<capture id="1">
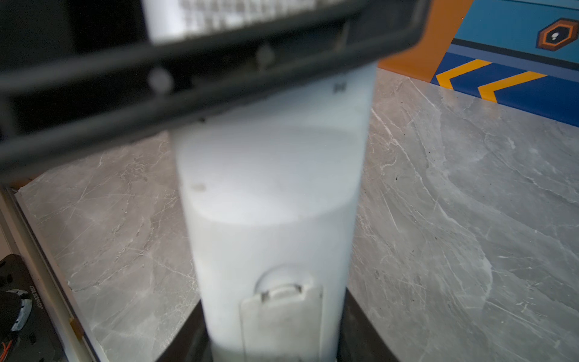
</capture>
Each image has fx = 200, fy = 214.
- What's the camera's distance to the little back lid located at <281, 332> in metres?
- ~0.057 m
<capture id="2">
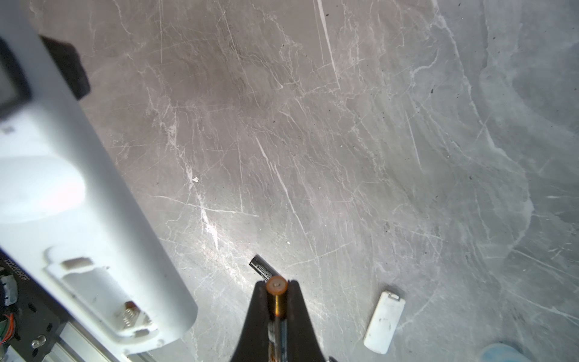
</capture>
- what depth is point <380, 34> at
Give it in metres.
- ~0.243 m
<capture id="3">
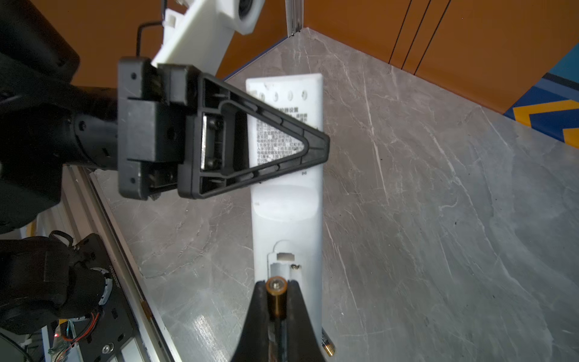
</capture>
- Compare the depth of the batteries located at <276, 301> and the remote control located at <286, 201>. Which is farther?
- the remote control
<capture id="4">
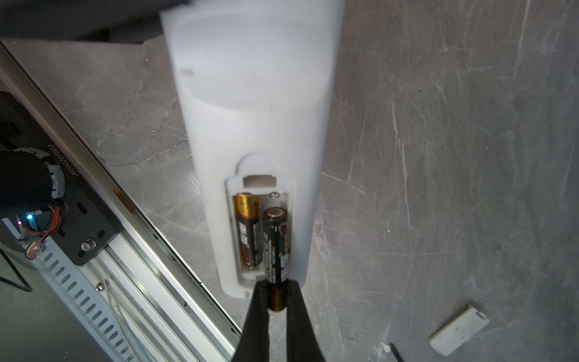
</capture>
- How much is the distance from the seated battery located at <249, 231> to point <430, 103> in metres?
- ~0.219 m
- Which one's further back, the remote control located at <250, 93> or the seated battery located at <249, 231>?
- the seated battery
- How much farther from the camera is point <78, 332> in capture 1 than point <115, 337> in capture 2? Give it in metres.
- 0.162 m
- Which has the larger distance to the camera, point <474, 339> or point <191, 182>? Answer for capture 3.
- point <474, 339>
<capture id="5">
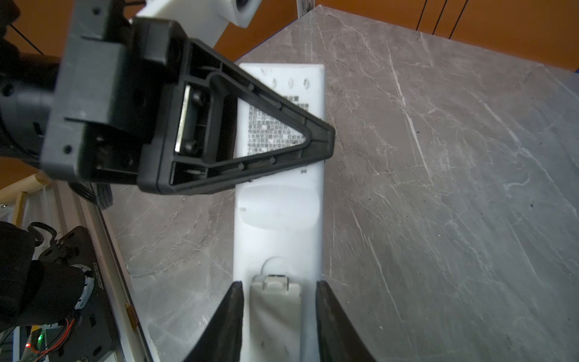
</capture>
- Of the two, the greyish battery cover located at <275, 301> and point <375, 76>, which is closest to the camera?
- the greyish battery cover located at <275, 301>
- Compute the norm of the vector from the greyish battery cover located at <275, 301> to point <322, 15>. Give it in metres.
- ~0.677 m
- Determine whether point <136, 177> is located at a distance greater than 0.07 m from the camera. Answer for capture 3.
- yes
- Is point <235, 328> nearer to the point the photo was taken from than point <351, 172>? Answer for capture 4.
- no
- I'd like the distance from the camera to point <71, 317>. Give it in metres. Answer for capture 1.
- ~0.283 m
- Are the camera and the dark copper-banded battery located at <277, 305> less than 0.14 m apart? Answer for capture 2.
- yes
